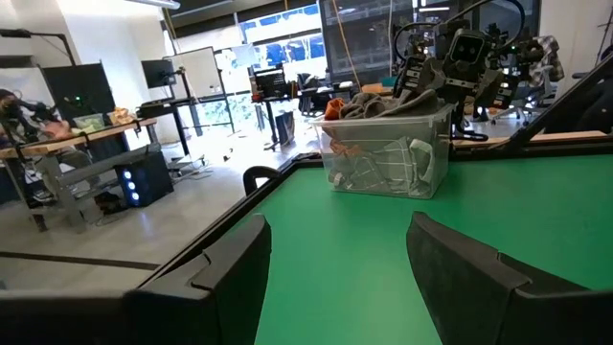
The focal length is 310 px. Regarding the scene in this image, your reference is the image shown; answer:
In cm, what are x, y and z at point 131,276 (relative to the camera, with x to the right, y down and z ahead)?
(-126.4, 71.4, 218.6)

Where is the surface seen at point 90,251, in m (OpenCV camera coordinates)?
(-1.912, 0.660, 2.680)

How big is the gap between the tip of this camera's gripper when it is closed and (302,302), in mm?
293

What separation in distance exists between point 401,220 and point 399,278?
0.481 ft

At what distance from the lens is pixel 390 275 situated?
38.8 cm

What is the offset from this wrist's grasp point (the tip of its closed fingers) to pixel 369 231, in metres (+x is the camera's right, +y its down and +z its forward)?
(0.086, 0.070, 0.388)

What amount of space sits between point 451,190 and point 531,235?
0.603 feet

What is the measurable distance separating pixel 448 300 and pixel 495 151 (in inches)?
29.47

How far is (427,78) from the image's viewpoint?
543mm

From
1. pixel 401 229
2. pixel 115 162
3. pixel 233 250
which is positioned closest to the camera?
pixel 233 250

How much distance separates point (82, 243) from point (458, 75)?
11.221 feet

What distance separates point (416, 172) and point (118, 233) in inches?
126.35

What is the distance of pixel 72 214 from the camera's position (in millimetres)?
3101

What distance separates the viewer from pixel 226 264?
6.9cm

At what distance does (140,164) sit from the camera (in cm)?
344.2

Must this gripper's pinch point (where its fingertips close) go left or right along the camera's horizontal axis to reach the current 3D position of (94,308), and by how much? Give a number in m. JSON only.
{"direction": "left", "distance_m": 0.035}

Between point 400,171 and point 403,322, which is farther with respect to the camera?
point 400,171

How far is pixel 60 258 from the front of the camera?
2664 mm

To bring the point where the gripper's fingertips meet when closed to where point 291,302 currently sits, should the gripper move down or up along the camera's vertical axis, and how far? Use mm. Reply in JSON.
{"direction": "down", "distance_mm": 134}

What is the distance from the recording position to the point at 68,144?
288.7cm

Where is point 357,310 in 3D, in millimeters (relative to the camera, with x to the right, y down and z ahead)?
(54, 149, 343)

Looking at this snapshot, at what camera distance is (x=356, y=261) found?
1.405 ft

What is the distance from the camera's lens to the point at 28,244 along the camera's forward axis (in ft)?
9.95

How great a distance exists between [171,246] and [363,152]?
2.38 m

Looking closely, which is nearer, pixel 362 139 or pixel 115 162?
pixel 362 139

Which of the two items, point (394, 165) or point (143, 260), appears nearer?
point (394, 165)

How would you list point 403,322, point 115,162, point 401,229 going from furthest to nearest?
point 115,162 → point 401,229 → point 403,322
